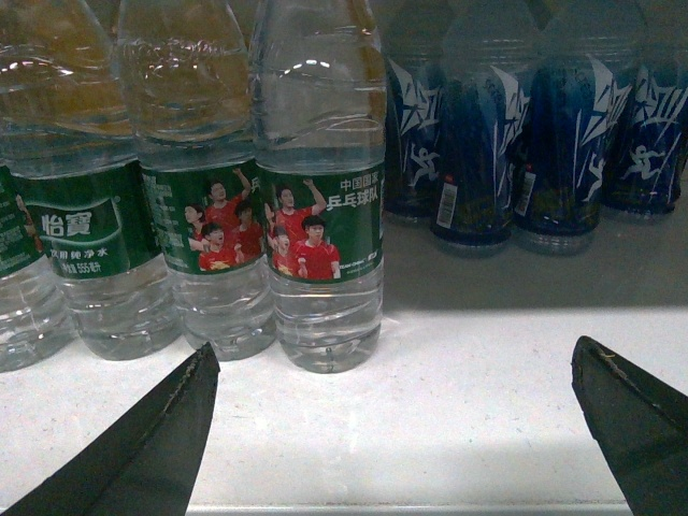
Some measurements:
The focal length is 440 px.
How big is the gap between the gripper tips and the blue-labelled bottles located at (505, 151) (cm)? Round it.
27 centimetres
